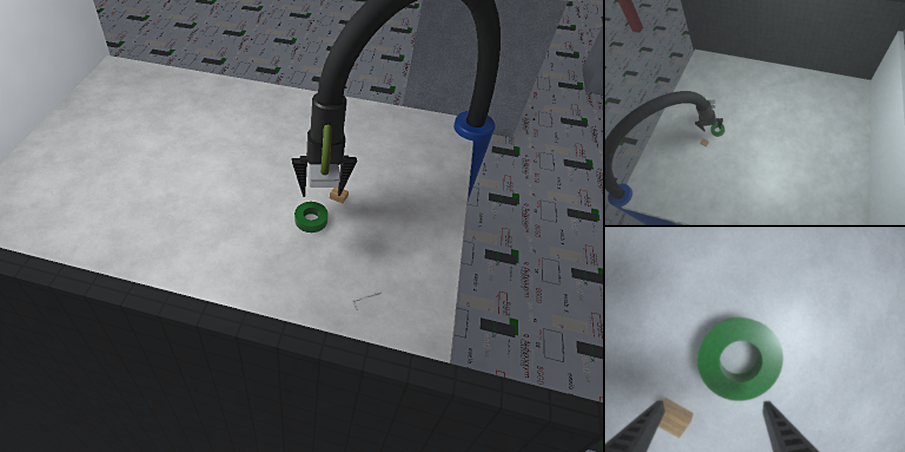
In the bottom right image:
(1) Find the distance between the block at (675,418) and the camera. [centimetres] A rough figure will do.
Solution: Approximately 13 centimetres
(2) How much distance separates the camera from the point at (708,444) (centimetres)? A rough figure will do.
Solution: Approximately 16 centimetres
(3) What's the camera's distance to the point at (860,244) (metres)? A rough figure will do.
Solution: Approximately 0.15 metres
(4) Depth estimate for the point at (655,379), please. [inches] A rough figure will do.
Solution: Approximately 5 inches
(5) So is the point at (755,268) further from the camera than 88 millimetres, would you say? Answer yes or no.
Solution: Yes
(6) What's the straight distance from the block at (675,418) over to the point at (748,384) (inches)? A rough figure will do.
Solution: Approximately 3 inches
